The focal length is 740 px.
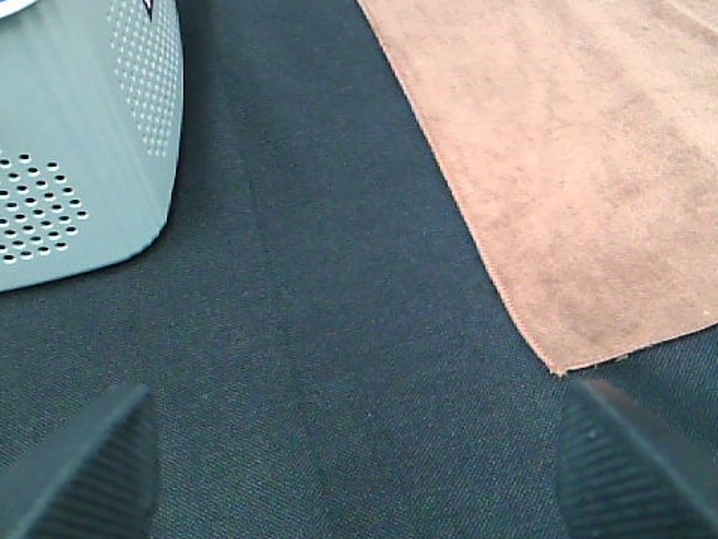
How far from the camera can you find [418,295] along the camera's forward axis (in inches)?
17.23

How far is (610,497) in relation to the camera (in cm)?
10.2

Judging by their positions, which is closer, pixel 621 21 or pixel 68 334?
pixel 68 334

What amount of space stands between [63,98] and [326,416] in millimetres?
210

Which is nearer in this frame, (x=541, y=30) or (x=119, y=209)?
(x=119, y=209)

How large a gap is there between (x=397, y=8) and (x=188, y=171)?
0.769 ft

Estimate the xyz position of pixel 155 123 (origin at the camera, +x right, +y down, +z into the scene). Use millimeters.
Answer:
(-128, -92, 464)

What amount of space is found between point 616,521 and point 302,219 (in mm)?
394

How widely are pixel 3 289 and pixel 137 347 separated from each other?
0.327 feet

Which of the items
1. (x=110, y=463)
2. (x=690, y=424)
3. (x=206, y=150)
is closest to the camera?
(x=110, y=463)

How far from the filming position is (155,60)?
0.475 meters

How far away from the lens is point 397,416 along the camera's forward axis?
0.392m

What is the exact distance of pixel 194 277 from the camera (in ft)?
1.519

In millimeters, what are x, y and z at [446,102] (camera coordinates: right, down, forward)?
(64, -122, 539)

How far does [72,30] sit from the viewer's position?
35.3 centimetres

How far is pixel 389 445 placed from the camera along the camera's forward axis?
0.383m

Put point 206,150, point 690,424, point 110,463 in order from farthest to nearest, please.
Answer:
point 206,150, point 690,424, point 110,463

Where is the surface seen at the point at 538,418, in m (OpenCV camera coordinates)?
(0.092, 0.076, 0.384)

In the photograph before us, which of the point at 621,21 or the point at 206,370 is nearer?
the point at 206,370

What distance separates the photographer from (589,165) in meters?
0.487

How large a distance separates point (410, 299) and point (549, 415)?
0.335 ft

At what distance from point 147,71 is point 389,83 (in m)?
0.186

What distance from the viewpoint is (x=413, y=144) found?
0.517m
